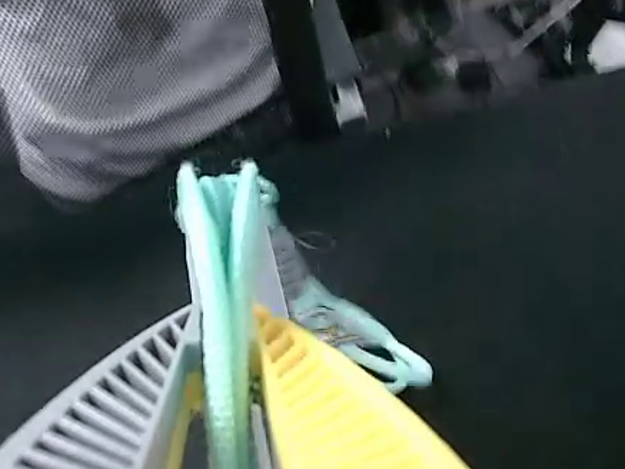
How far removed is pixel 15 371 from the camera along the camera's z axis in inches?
13.81

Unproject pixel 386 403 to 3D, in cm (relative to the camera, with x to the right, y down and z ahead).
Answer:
(1.1, 2.6, 10.2)

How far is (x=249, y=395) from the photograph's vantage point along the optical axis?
11.9cm

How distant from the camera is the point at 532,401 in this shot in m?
0.28

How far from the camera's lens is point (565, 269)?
12.58 inches

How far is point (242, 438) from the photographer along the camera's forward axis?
116 mm

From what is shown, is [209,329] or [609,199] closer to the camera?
[209,329]

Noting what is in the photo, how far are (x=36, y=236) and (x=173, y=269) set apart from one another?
10.8 cm

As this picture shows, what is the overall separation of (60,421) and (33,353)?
11.40 inches

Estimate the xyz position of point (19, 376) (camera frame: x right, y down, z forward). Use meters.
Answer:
(-0.161, 0.078, 0.348)

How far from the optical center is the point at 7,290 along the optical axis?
38.9 centimetres

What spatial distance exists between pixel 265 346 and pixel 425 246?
0.767 feet

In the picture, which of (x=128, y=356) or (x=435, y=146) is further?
(x=435, y=146)

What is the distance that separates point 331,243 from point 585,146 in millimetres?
145

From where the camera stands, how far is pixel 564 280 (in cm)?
31.6

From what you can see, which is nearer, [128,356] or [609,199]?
[128,356]

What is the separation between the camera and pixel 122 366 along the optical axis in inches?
4.26

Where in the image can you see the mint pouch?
(226, 228)
